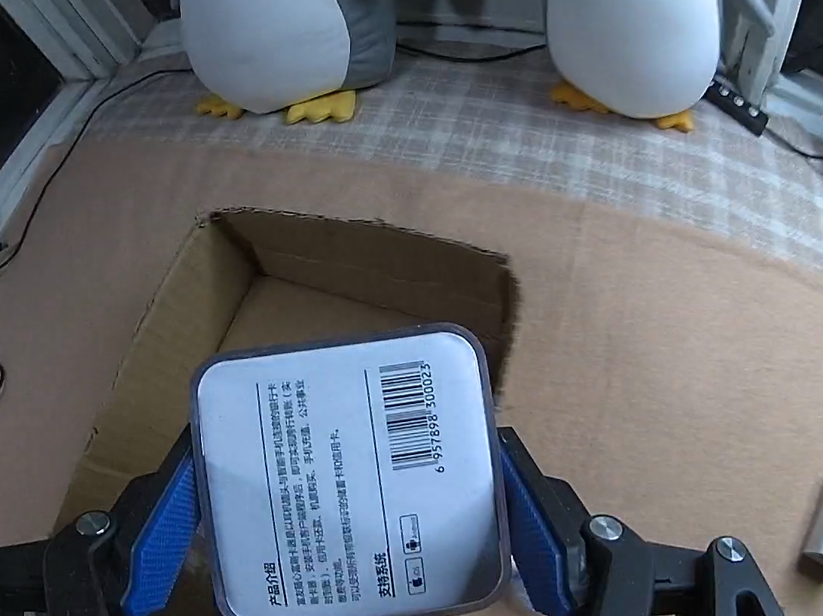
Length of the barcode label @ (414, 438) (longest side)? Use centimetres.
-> 2.3 cm.
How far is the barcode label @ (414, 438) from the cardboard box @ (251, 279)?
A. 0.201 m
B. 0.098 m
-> A.
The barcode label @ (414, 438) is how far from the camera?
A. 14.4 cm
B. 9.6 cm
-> B.
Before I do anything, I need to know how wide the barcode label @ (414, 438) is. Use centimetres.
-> 1.1 cm.
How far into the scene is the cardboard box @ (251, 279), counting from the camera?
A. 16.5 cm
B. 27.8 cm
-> B.
